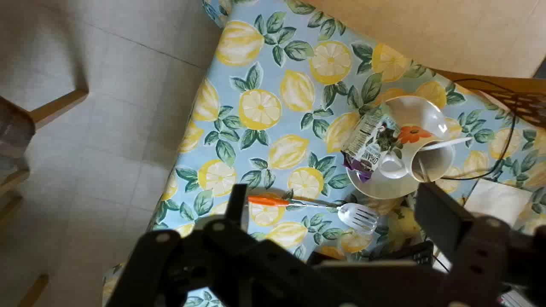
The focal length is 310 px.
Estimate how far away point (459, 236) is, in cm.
12.5
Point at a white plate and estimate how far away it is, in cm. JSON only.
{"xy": [416, 112], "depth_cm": 60.0}
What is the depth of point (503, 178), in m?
0.718
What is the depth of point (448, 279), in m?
0.078
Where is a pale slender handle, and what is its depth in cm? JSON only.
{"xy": [397, 174], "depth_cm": 56.8}
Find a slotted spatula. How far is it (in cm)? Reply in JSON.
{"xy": [357, 215], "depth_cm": 67.8}
